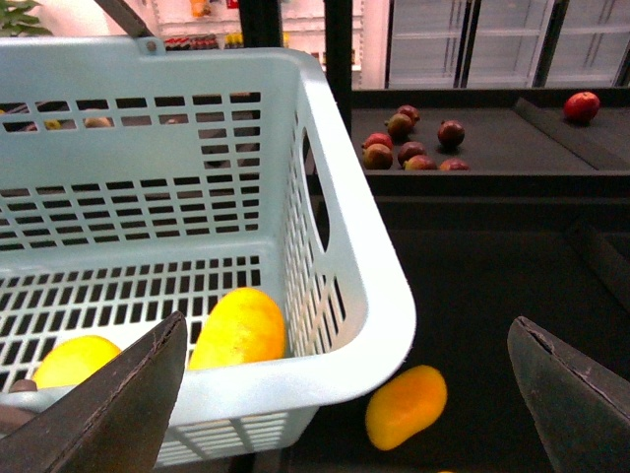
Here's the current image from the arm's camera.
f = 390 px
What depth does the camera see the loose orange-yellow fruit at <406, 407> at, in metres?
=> 0.393 m
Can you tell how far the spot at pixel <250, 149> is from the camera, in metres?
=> 0.341 m
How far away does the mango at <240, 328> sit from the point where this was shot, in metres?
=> 0.256 m
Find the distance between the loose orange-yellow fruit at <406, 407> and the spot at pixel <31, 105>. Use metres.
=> 0.417 m
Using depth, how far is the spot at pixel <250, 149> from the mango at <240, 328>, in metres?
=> 0.162 m
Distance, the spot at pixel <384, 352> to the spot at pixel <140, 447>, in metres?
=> 0.075 m
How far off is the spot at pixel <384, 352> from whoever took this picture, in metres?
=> 0.127 m
